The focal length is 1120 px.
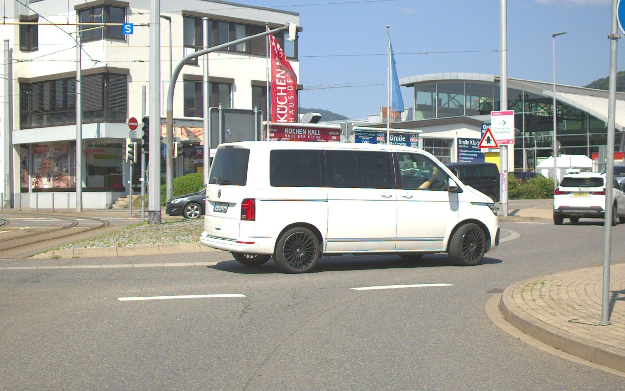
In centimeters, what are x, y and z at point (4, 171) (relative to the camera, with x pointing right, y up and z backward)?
(-1732, 114, -6307)

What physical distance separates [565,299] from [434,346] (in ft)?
9.93

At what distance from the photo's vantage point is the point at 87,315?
1194 centimetres

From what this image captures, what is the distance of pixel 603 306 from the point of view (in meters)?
11.6

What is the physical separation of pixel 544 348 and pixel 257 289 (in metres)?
5.59

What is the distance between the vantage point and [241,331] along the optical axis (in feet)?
35.3

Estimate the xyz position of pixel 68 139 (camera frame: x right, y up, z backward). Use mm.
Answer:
(-12683, 2688, -58587)

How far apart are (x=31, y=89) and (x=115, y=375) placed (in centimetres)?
5599

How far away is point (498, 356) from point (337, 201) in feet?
24.7

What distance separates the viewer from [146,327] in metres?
10.9

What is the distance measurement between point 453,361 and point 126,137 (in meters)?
48.2

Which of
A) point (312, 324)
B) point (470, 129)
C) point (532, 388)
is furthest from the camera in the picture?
point (470, 129)

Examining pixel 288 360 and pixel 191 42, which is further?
pixel 191 42

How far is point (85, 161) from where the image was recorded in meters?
59.6

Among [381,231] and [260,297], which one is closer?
[260,297]

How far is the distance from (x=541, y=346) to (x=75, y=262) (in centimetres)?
1182

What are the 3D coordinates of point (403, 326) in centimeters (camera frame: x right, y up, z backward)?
(91, -132, -1101)

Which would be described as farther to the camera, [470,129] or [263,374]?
[470,129]

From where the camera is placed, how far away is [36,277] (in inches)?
652

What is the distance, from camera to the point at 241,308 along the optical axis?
1255 centimetres

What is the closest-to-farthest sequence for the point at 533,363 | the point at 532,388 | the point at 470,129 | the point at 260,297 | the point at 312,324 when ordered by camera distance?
the point at 532,388 → the point at 533,363 → the point at 312,324 → the point at 260,297 → the point at 470,129

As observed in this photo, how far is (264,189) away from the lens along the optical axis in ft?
53.1

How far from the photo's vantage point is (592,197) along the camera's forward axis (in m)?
33.2
